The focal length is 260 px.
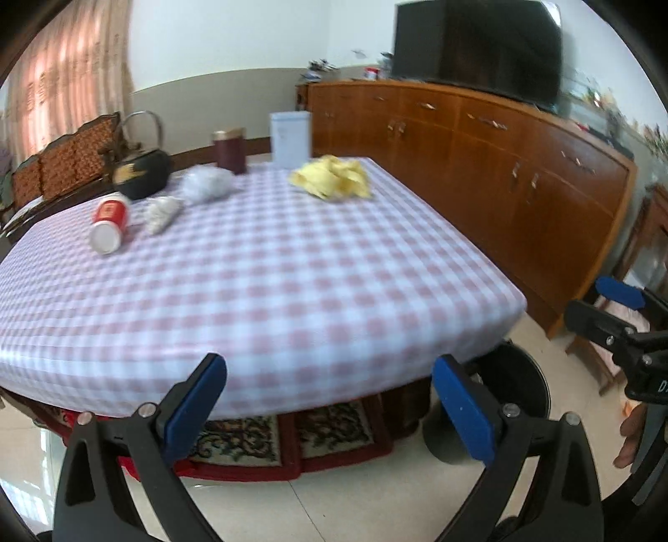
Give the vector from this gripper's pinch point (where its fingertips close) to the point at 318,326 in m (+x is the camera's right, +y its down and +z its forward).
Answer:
(-0.006, -0.003, 0.059)

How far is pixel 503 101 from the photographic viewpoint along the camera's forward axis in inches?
23.34

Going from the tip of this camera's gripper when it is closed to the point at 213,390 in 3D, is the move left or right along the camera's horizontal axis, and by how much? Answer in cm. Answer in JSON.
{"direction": "left", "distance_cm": 4.7}

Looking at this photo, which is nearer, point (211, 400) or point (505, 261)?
point (211, 400)

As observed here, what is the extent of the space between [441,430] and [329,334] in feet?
1.382

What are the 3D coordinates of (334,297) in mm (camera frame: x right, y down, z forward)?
(6, 12, 214)

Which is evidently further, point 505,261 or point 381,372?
point 505,261

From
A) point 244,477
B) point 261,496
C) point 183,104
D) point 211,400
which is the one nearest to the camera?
point 211,400

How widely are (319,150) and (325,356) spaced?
219.5cm

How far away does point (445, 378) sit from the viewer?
9.4 centimetres

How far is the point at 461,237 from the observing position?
0.999 feet

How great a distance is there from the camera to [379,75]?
4.678 feet

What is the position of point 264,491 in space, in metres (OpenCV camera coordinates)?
(-0.133, 0.445, 0.399)

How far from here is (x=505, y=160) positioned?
71.2 cm

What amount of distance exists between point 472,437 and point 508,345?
0.493m

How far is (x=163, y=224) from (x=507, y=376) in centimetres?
72.4

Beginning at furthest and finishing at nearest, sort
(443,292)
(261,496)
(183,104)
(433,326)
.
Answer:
1. (183,104)
2. (261,496)
3. (443,292)
4. (433,326)

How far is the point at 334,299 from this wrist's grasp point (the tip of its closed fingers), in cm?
8.4

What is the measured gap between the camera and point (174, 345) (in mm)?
167

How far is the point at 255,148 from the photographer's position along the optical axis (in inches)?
93.56

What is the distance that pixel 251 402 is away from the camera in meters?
0.184

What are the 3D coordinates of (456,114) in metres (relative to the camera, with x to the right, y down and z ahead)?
(0.561, -0.736, 0.820)

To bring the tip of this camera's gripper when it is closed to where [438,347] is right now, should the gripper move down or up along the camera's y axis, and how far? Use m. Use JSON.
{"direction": "down", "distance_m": 0.021}

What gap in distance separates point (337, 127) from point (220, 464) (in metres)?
1.998

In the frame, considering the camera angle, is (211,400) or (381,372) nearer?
(211,400)

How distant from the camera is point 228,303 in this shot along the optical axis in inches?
8.07

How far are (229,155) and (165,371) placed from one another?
1.446ft
